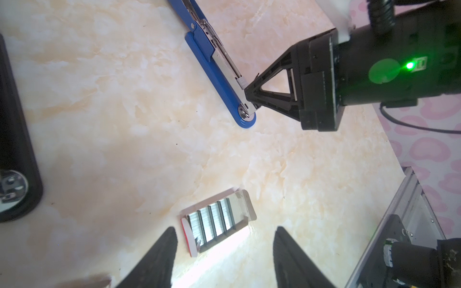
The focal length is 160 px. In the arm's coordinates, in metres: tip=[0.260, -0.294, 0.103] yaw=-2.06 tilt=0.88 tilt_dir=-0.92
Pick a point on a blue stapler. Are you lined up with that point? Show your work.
Blue stapler: pixel (228, 80)
Going straight down, the gripper lands at: (183, 219)
Offset right in the picture ~ 0.044 m
Offset up in the picture ~ 0.165 m
Picture right, in the arm's axes = (cos(yaw), sin(yaw)) = (cos(-2.06), sin(-2.06)) = (-0.470, -0.883)
Picture up, in the arm's axes = (-sin(yaw), cos(yaw)) = (0.883, -0.470)
Move = offset right * picture right + offset up * picture up = 0.044 * (-0.470, -0.883) + 0.165 * (0.883, -0.470) = (0.125, -0.116) m
New position = tip + move = (0.260, -0.294) + (0.125, -0.116) = (0.385, -0.410) m
Length of the move = sqrt(0.125**2 + (-0.116)**2) = 0.171 m
Lined up (within 0.02 m)? 0.171 >= 0.02, so no
